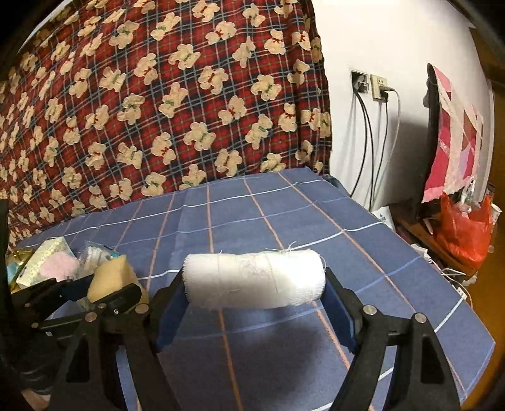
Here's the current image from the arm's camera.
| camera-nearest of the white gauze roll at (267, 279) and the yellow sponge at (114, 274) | The white gauze roll. |
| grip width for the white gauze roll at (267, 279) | 3.0cm. |
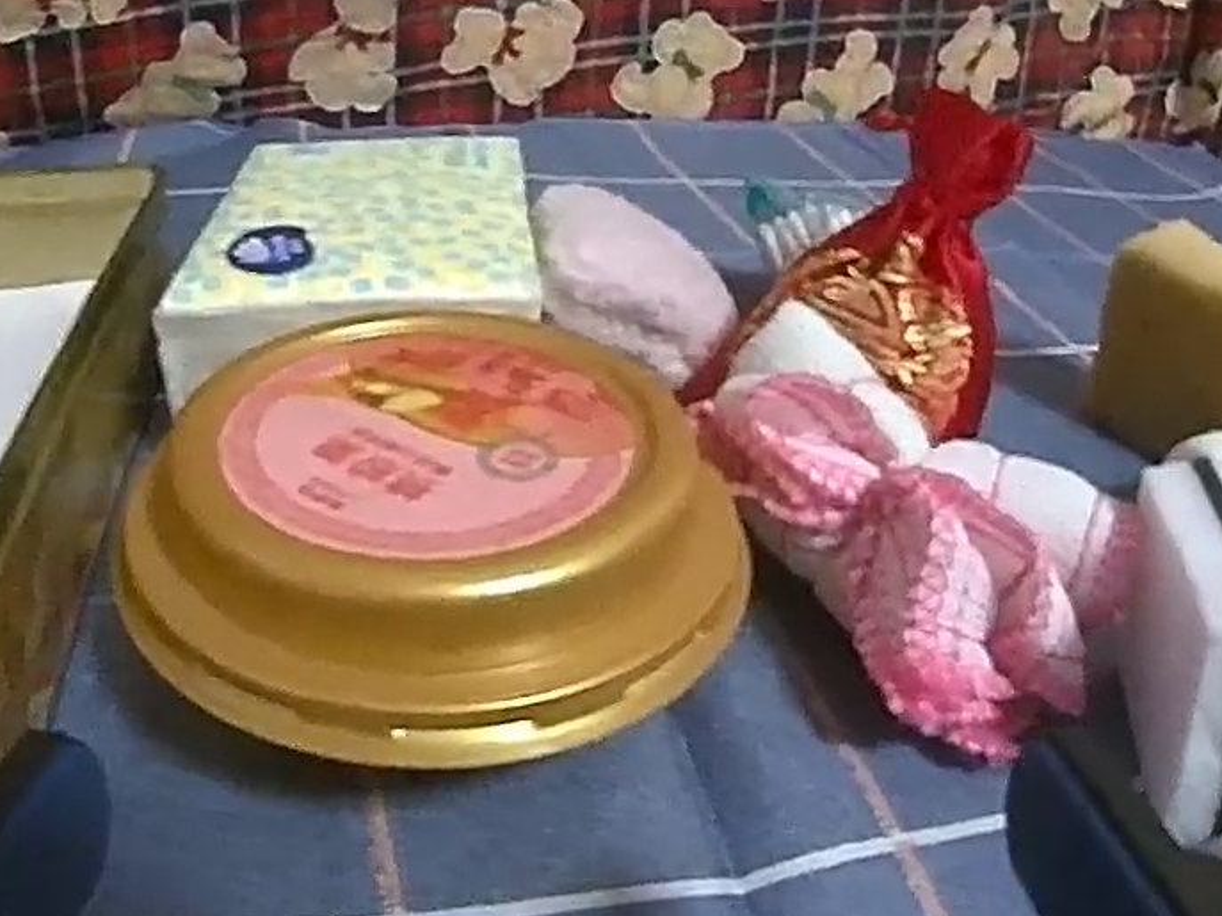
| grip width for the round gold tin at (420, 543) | 10.9cm. |
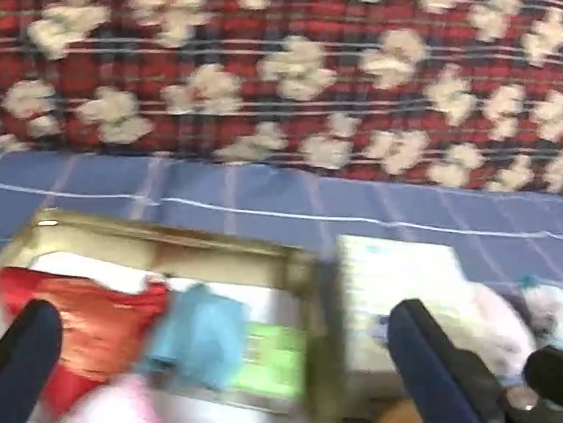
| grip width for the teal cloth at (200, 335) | 4.6cm. |
